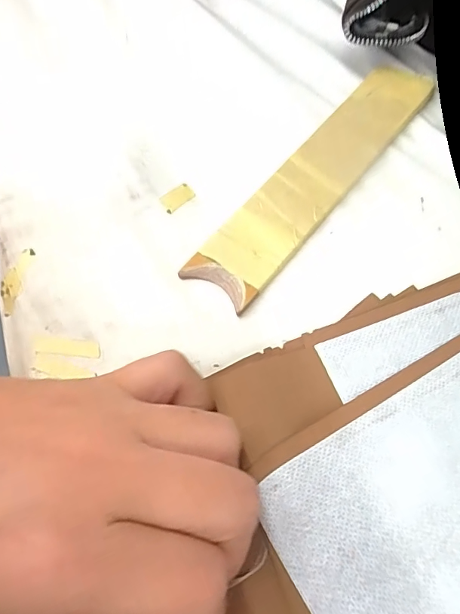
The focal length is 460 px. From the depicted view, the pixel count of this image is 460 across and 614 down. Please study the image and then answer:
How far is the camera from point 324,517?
14.8cm

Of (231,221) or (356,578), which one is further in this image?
(231,221)

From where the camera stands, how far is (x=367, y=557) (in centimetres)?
14.3

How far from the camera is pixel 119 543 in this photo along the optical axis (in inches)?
4.50

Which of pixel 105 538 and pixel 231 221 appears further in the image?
pixel 231 221

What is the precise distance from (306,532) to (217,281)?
10.5 centimetres

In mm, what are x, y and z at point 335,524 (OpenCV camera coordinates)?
(33, 69, 147)

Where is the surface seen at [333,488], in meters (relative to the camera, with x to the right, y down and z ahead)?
(0.034, 0.060, 0.154)

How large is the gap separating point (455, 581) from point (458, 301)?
10.5cm

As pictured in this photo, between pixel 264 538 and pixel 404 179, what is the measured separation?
0.174 m

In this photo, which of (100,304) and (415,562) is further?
(100,304)

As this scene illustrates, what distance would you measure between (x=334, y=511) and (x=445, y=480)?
42mm

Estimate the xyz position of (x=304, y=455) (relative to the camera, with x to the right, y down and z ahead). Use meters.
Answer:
(0.025, 0.051, 0.158)

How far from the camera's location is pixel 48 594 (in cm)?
10.6

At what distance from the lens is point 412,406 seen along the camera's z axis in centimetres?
17.3

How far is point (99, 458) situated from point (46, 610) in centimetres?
3.5

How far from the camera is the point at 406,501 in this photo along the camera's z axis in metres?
0.154

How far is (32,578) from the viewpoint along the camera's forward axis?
10.6 cm

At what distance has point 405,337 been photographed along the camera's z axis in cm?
18.8

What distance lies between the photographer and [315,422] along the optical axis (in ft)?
0.546

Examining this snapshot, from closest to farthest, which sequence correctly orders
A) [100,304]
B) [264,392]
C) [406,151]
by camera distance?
[264,392], [100,304], [406,151]

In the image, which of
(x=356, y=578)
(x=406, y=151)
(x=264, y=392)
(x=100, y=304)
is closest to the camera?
(x=356, y=578)

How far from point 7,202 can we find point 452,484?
0.738 feet
